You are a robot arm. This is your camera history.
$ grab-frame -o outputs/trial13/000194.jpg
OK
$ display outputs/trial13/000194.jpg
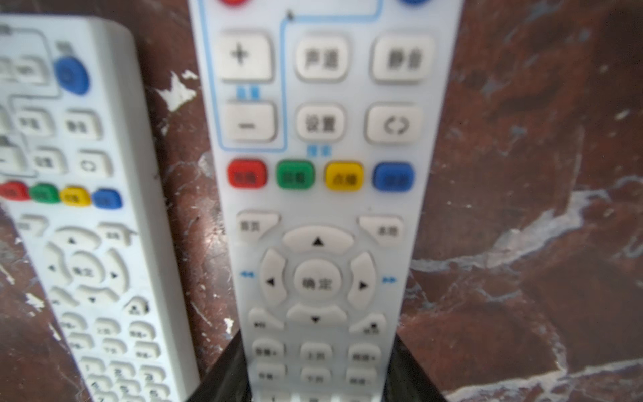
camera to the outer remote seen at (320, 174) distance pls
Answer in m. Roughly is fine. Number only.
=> 0.05
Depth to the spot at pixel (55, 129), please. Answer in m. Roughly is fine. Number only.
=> 0.07
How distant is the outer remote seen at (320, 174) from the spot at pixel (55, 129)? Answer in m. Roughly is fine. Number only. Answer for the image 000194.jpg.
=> 0.08
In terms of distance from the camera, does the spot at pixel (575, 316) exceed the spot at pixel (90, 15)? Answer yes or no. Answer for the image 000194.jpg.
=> Yes
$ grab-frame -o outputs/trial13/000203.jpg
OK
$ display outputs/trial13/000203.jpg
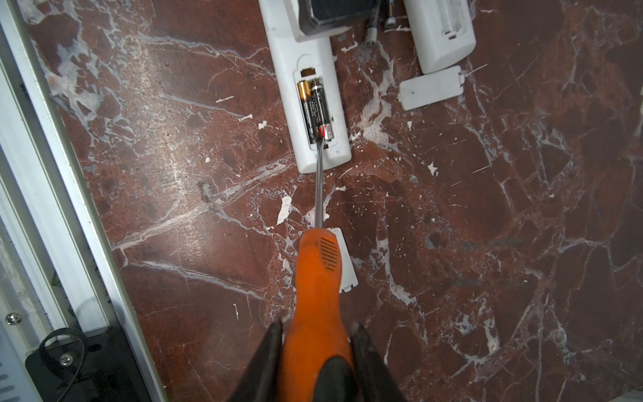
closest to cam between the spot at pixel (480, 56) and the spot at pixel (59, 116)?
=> spot at pixel (59, 116)
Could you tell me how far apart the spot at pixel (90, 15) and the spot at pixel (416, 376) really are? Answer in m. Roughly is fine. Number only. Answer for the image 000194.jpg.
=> 0.14
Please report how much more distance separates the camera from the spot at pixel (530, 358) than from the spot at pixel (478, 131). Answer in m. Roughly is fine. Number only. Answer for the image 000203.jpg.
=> 0.07
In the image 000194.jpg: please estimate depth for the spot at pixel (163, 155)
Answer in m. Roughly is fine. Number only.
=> 0.08
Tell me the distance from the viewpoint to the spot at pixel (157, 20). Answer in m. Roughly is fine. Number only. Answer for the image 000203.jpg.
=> 0.17
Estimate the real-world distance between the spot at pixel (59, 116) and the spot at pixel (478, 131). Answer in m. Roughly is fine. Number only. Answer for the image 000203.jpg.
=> 0.37
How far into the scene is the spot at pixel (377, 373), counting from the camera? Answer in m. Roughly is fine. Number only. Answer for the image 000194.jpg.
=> 0.07
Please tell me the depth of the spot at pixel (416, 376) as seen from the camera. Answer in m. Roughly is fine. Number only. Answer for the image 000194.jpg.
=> 0.06
